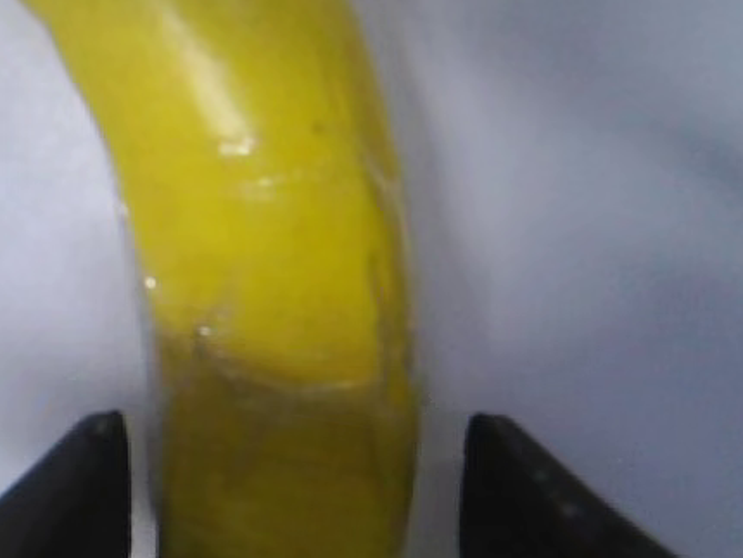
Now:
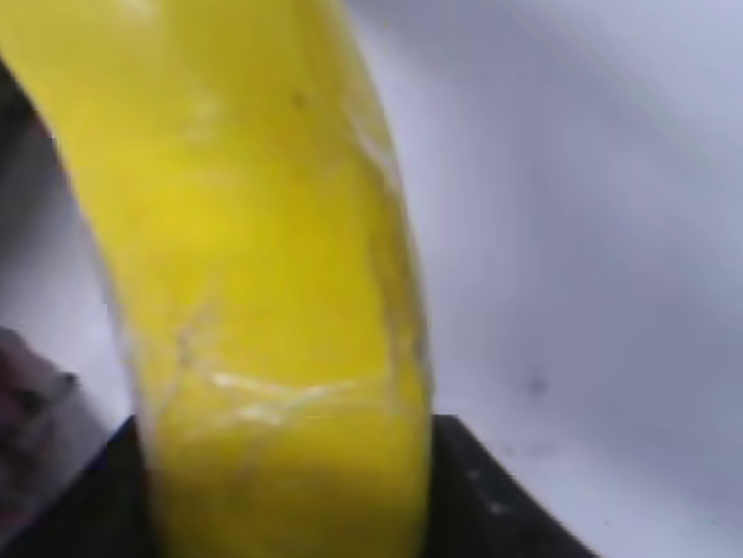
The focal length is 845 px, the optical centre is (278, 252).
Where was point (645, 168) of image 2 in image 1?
[465, 88]
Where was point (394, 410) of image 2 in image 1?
moved
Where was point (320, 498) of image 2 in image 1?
moved
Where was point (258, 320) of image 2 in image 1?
moved
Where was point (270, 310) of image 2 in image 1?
moved
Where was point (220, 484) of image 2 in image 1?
moved
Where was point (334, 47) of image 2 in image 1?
moved
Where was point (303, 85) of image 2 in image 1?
moved
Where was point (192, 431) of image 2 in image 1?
moved
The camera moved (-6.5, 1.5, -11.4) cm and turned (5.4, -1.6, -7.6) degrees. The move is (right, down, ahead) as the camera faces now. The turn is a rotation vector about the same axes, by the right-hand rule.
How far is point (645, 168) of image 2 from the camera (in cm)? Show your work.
Same point in image 1: (465, 88)
Lens distortion: small
With the camera's turn undone = (465, 88) rotated by (-5.4, 1.6, 7.6) degrees = (502, 196)
Parallax in x = 502 − 645 = -143 px
Pixels from centre = 502 − 278 = 224 px
Depth = (focal length × move right − pixels from centre × move ahead) / parallax = (845 × (-6.5) − 224 × (-11.4)) / (-143) = (-5492.5 − (-2553.6)) / (-143) = -2938.9 / (-143) = 20.6 cm
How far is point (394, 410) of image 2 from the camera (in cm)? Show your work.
Same point in image 1: it moved, so can't triangulate
Depth ≈ 8.2 cm
